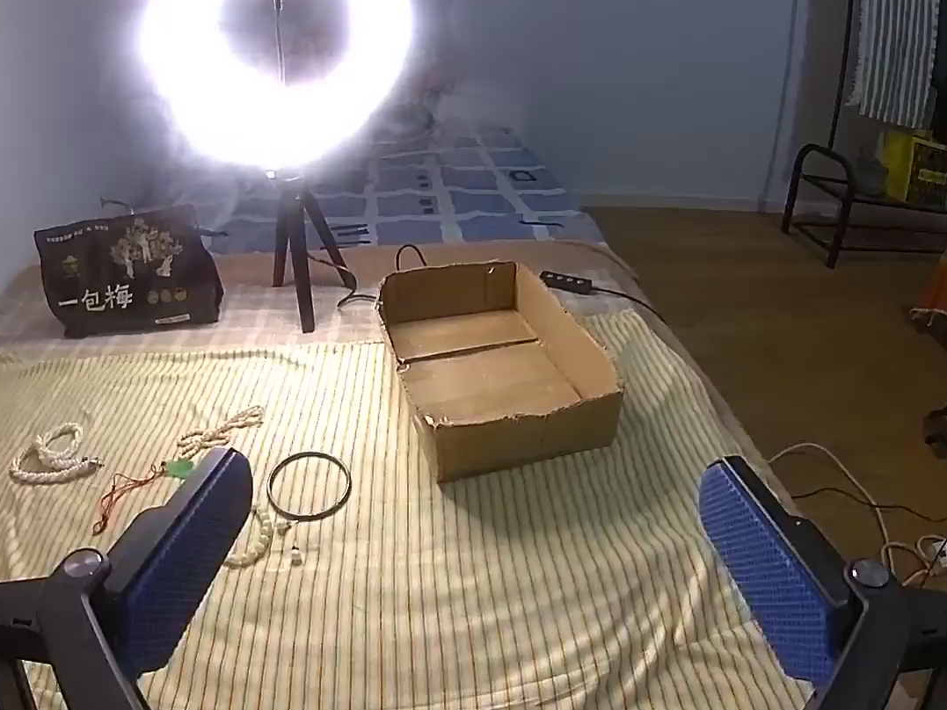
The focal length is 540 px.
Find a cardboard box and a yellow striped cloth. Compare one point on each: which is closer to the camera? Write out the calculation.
Cardboard box: at (509, 382), depth ≈ 52.5 cm
Yellow striped cloth: at (528, 644), depth ≈ 29.2 cm
Compare the depths: 29.2 < 52.5
Closer: yellow striped cloth
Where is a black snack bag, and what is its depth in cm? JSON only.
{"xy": [127, 271], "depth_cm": 56.7}
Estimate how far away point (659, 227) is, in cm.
187.9
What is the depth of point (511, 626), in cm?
30.4
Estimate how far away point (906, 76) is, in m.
1.42
